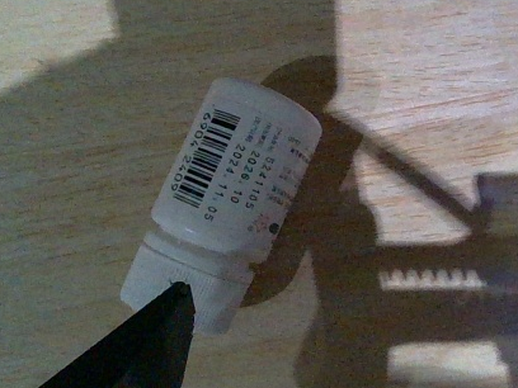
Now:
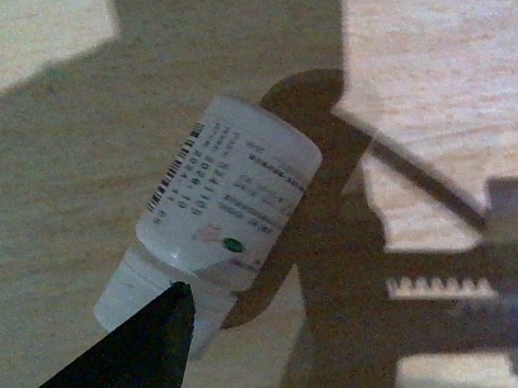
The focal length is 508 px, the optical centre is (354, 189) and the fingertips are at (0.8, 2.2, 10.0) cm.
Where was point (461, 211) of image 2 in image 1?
[451, 205]
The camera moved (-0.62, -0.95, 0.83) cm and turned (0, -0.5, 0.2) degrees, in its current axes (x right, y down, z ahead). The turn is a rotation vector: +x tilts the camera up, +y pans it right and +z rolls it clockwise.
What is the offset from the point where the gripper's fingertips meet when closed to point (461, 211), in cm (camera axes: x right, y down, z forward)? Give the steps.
In image 1: (451, 205)
Lens distortion: small
With the camera's turn undone = (451, 205) rotated by (0, 0.5, -0.2) degrees = (456, 205)
Disparity in y = 205 - 211 = -6 px, too small to triangulate
Depth: about 13.3 cm
Right of the camera = (x - centre x) * depth / focal length = (461 - 354) * 13.3 / 508 = 2.8 cm
Down from the camera = (y - centre y) * depth / focal length = (211 - 189) * 13.3 / 508 = 0.6 cm
From the fingertips = (right, down, depth) - fingertips = (2.8, 0.6, 13.3) - (0.8, 2.2, 10.0) = (2.0, -1.6, 3.3) cm
Between the fingers? no
